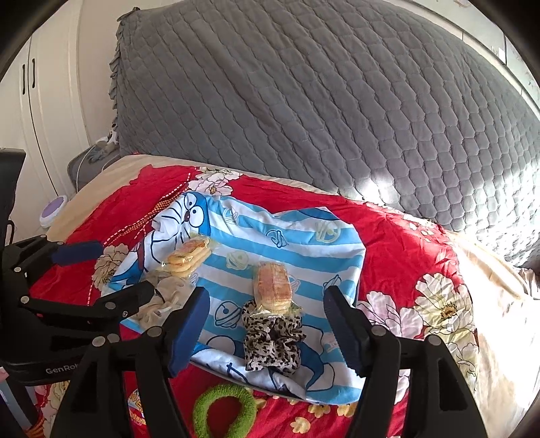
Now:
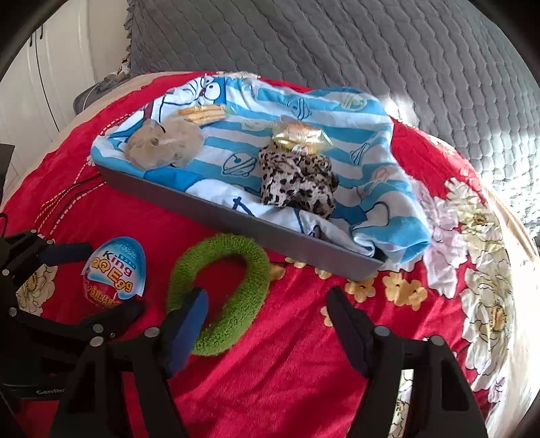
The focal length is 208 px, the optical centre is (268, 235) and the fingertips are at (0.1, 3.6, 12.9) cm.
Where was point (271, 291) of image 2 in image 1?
[258, 417]
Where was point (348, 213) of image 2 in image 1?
[312, 360]
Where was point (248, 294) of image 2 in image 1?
[243, 423]
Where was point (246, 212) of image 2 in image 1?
[236, 373]
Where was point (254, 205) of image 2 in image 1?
[241, 368]
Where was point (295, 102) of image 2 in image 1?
[273, 234]
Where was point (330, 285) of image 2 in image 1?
[298, 408]
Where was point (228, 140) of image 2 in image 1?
[216, 283]
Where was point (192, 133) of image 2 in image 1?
[184, 289]
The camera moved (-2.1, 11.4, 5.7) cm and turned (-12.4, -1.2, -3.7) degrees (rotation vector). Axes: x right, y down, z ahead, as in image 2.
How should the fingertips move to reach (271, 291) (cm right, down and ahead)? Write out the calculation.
Match in image 1: (258, 417)
Lens distortion: too large to triangulate
Depth by eye ≈ 13.9 cm
Right of the camera ≈ 0.2 cm
Down from the camera ≈ 3.9 cm
From the fingertips = (right, down, depth) − fingertips = (0.2, 3.9, 13.9) − (0.1, 3.6, 12.9) = (0.1, 0.3, 1.0) cm
Between the fingers? maybe
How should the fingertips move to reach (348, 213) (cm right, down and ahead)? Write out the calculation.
Match in image 1: (312, 360)
Lens distortion: too large to triangulate
Depth by eye ≈ 16.7 cm
Right of the camera ≈ 6.7 cm
Down from the camera ≈ -1.9 cm
From the fingertips = (right, down, depth) − fingertips = (6.7, -1.9, 16.7) − (0.1, 3.6, 12.9) = (6.6, -5.5, 3.8) cm
Between the fingers? no
